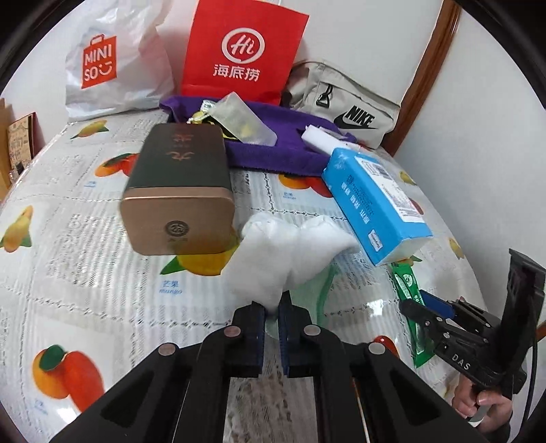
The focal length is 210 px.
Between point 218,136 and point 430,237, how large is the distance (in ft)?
0.88

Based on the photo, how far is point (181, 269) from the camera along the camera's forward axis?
153mm

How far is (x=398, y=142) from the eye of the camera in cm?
63.7

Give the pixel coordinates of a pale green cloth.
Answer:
(307, 300)

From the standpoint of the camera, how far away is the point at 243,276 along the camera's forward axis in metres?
0.09

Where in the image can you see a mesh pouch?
(238, 119)

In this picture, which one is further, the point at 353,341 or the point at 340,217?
the point at 340,217

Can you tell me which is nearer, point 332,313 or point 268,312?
point 268,312

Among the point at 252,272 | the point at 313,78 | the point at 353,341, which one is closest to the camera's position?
the point at 252,272

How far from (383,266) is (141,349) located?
250mm

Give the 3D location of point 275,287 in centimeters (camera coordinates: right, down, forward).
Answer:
(0.3, 2.3, 9.5)

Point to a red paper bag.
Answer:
[238, 55]

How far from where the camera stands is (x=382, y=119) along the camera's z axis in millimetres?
454

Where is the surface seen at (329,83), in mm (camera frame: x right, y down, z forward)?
(140, -361, 383)

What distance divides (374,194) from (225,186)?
0.16 meters

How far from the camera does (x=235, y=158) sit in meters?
0.23

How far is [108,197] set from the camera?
0.17 metres

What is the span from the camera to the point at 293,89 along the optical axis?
15.97 inches

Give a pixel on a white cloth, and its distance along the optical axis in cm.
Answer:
[286, 252], 10.0 cm

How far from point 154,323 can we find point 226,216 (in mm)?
92

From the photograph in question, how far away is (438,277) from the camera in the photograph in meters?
0.24

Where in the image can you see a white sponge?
(320, 136)

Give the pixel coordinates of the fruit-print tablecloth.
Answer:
(68, 238)
